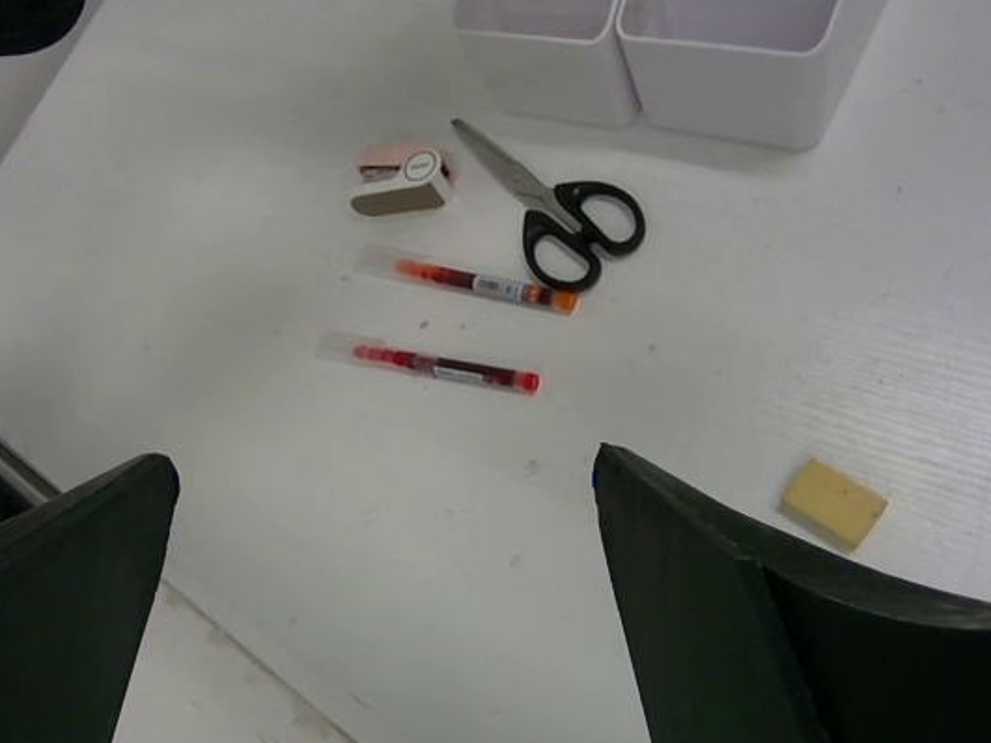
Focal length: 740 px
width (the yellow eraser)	21 mm
